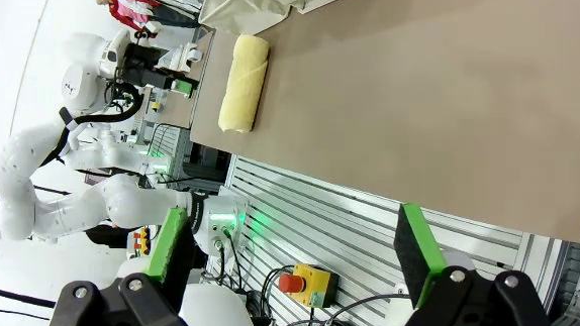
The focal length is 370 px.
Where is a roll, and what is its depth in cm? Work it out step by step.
Position in the image: (246, 83)
Opposite edges: (234, 131), (255, 36)
Size in pixels = sqrt((255 - 234)^2 + (131 - 36)^2) = 97 px
True size: about 21.4 cm
Distance from the camera = focal length * true size / size in pixels = 370 * 21.4 / 97 = 81.6 cm
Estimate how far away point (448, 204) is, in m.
0.360
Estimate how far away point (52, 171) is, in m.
3.688
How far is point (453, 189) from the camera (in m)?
0.359
